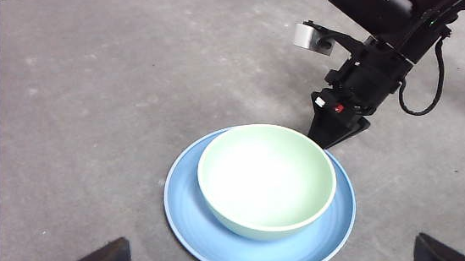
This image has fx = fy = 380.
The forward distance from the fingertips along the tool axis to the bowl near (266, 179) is 27.9 centimeters.
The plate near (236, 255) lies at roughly 36.7 centimeters from the camera.
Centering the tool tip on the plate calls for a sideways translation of 3.7 centimeters left.
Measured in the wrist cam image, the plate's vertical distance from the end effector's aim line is 14.9 centimeters down.
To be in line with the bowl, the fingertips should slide 0.9 centimeters left.
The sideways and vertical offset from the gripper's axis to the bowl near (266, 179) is 0.9 centimeters left and 10.3 centimeters down.
